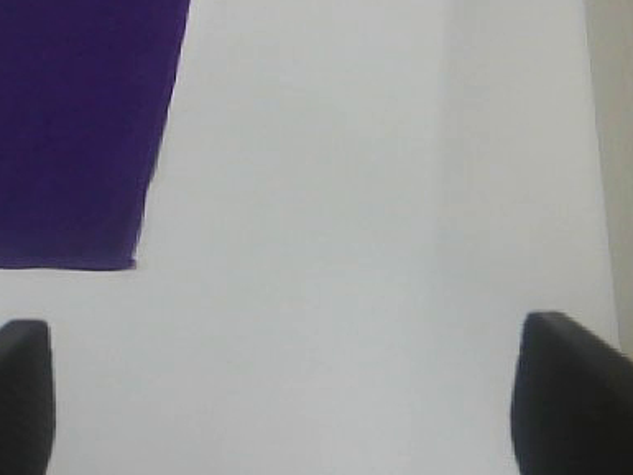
Input: What's the range from the camera to the point at x=620, y=344 in mm?
Output: 407 millimeters
Input: What's the range from the camera to the point at x=554, y=431 in mm?
Output: 110 millimeters
Input: What's the range from the camera to the point at x=130, y=360 in mm?
Output: 389 millimeters
Input: What's the range from the camera to the point at x=581, y=442 in mm?
Output: 103 millimeters
Input: What's the range from the camera to the point at x=482, y=367 in mm?
Output: 396 millimeters
